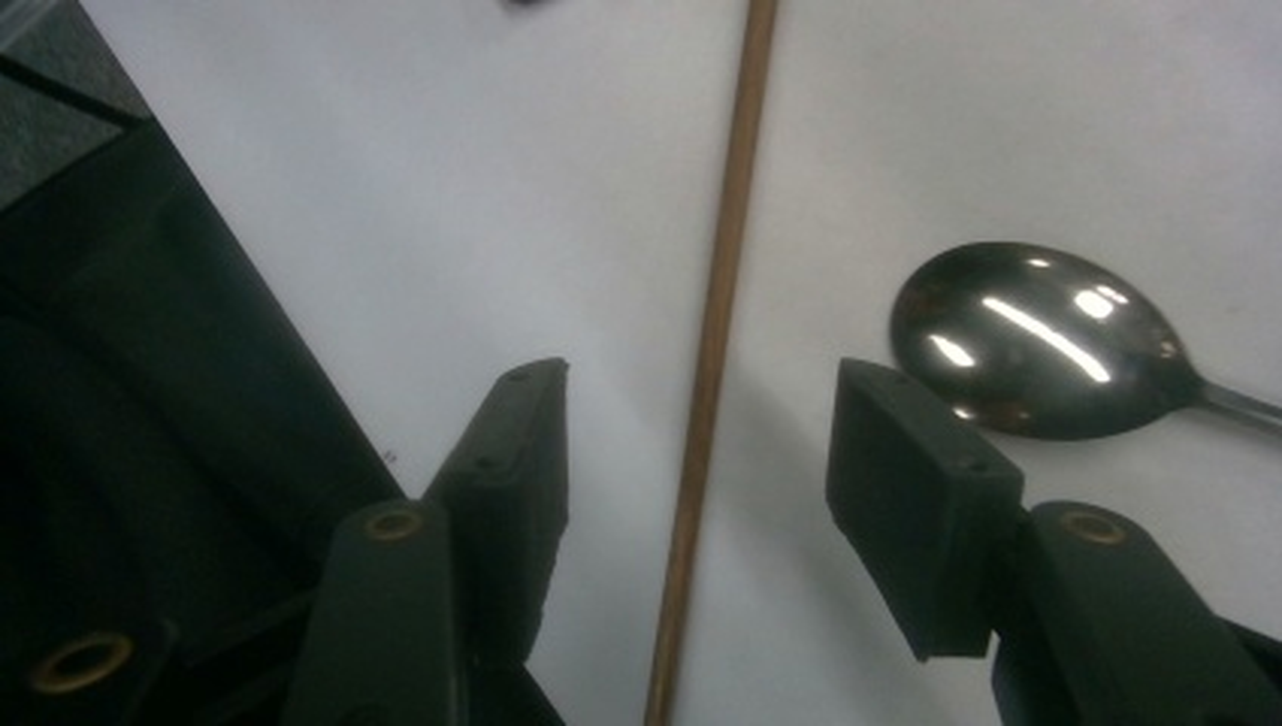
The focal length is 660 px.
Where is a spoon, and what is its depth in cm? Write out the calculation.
Position in the image: (1029, 337)
Edges: (1086, 261), (1086, 437)
Size in the image = 437 - 261 = 176 px
True size ~ 3.5 cm
Distance = focal length * true size / size in the image = 660 * 3.5 / 176 = 13.1 cm
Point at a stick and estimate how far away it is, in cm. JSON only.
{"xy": [754, 65], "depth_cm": 14.1}
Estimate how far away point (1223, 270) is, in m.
0.126
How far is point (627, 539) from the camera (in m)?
0.138
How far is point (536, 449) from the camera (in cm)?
8.4
